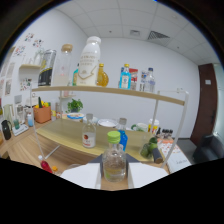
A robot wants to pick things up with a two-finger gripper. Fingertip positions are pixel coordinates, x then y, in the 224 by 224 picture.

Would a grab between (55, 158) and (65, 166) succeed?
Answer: No

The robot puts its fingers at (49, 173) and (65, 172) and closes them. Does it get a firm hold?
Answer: Yes

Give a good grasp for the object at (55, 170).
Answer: [[52, 174], [62, 171]]

